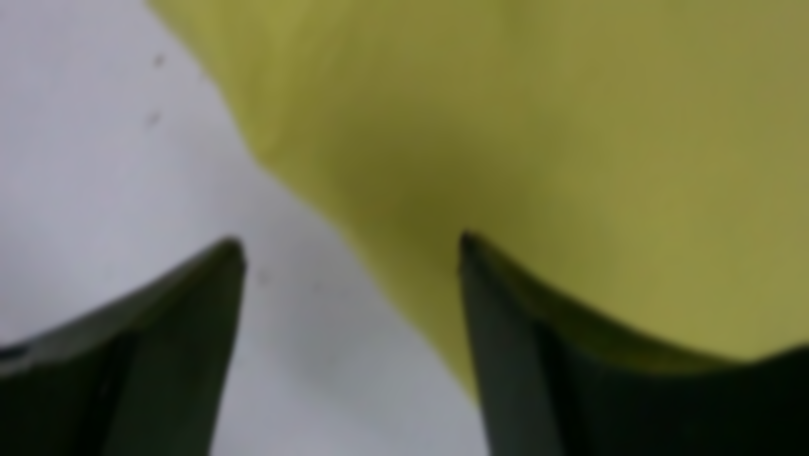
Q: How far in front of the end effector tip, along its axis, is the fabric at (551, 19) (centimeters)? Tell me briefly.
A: Still 6.9 cm.
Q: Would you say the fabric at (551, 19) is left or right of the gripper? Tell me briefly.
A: For the fabric at (551, 19), it's right.
